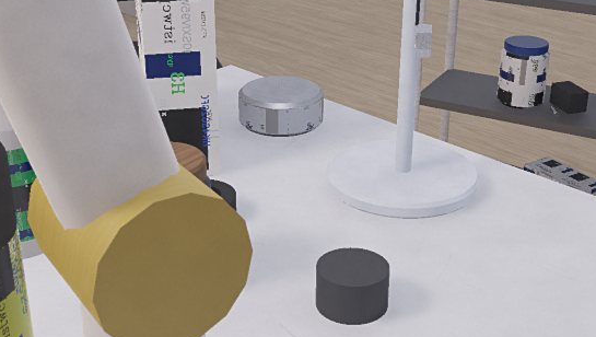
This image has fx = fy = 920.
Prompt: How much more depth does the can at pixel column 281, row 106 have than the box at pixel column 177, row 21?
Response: 0.129 m

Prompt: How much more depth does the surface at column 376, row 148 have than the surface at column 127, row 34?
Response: 0.523 m

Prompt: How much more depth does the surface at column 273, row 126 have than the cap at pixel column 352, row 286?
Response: 0.285 m

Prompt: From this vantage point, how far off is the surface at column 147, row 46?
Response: 0.758 m

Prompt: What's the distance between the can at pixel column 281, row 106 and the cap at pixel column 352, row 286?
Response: 0.313 m

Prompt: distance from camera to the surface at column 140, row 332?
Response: 0.338 m

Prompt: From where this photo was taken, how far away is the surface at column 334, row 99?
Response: 2.887 m

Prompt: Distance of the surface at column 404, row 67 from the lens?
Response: 0.757 m

